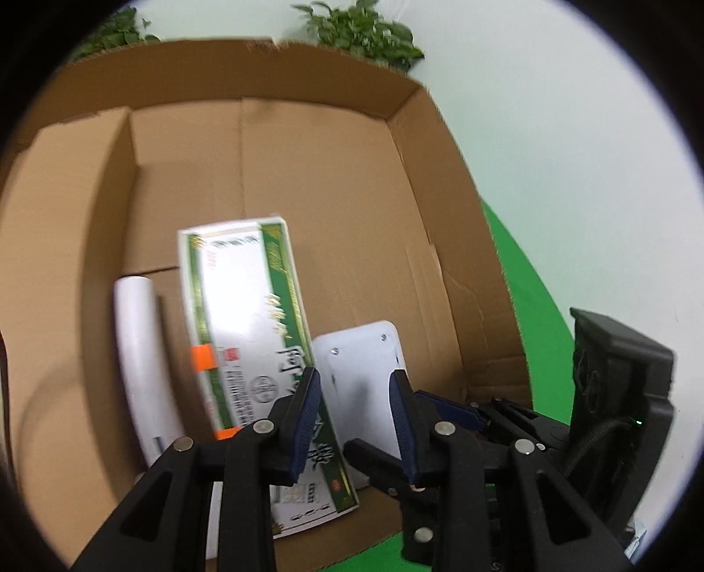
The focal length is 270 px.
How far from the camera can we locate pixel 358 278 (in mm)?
212

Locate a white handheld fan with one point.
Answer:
[141,352]

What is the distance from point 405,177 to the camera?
0.908 feet

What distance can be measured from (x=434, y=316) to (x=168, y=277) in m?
0.218

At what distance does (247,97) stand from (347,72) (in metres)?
0.113

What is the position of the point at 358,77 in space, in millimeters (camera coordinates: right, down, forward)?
(4, -259, 228)

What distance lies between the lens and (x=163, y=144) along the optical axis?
152 mm

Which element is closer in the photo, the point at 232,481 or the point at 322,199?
the point at 232,481

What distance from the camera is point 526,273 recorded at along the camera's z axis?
1.502ft

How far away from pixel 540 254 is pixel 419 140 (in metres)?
0.435

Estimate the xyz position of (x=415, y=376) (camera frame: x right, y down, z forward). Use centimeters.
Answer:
(5.0, 5.9, 21.4)

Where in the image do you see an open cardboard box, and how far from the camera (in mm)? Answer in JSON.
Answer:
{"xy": [334, 185], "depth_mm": 223}

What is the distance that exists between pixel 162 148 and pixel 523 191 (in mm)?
678

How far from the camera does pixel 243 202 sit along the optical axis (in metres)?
0.178

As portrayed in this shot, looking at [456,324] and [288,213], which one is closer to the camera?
[288,213]

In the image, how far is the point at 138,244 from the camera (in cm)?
13.5

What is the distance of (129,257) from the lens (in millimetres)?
130

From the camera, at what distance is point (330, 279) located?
0.656ft
